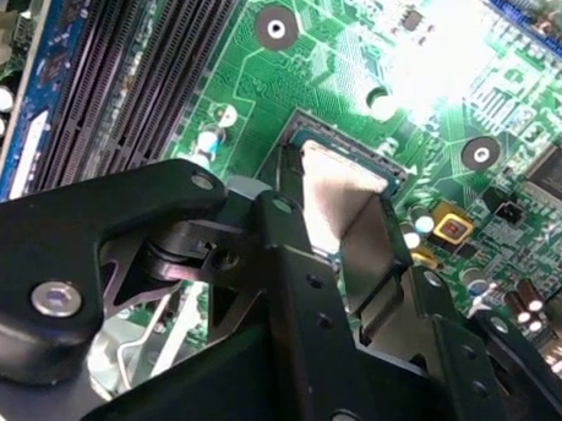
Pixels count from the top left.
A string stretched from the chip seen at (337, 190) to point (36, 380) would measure 10.5 cm.
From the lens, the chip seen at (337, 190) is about 15.2 cm away.
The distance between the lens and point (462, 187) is 16.1 cm.
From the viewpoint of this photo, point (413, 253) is 16.5 cm away.
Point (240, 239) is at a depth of 10.7 cm.
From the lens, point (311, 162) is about 14.7 cm away.
